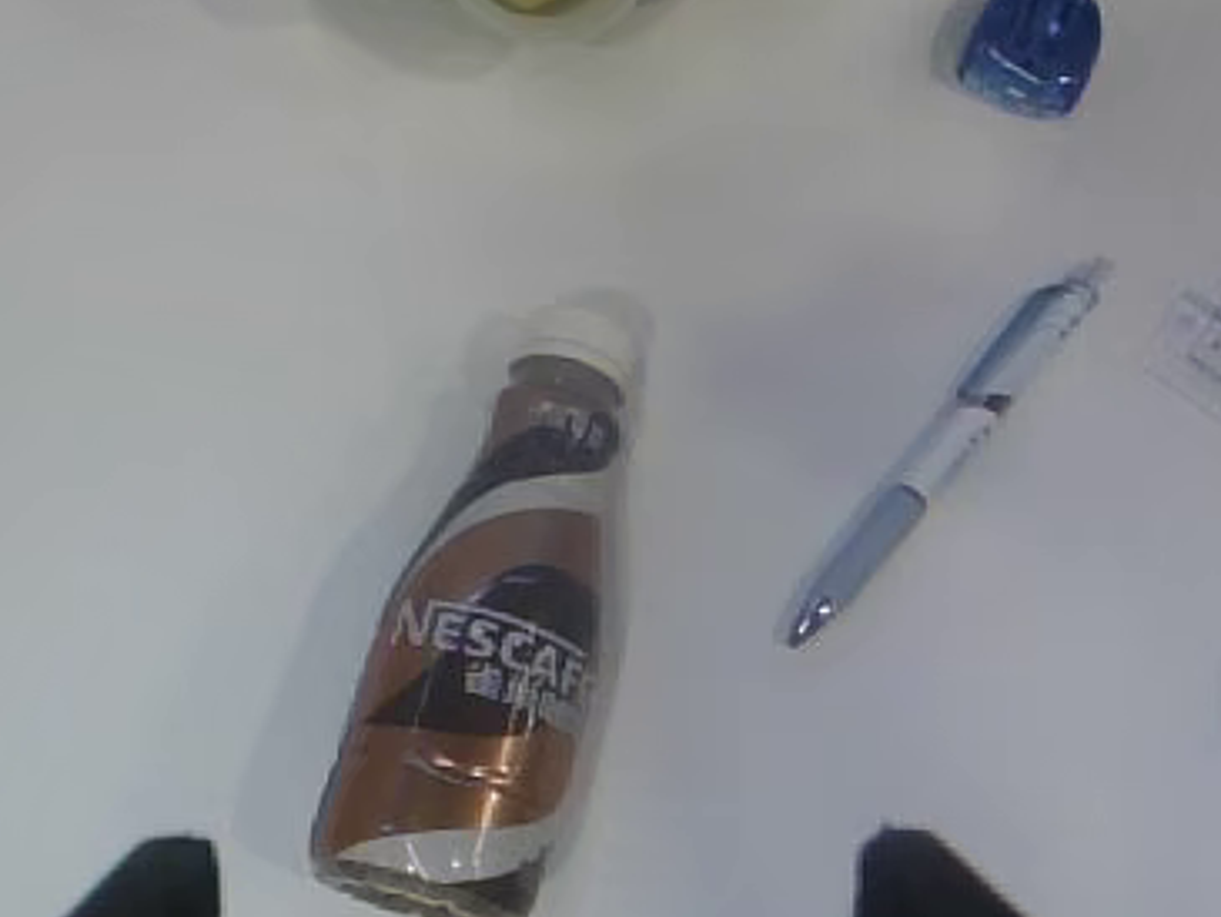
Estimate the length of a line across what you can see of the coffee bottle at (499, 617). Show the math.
Physical size ≈ 5.7 cm
Edges: (395, 584), (608, 653)
Apparent size = √((608 − 395)² + (653 − 584)²) = 224 px
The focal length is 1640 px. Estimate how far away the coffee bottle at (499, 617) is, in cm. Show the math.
Depth = focal length × physical size ÷ apparent size = 1640 × 5.7 ÷ 224 = 41.7 cm
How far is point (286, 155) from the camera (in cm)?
49.3
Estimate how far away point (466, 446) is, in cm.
46.9
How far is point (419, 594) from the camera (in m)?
0.41
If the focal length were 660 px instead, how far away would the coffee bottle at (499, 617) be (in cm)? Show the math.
Depth = focal length × physical size ÷ apparent size = 660 × 5.7 ÷ 224 = 16.8 cm
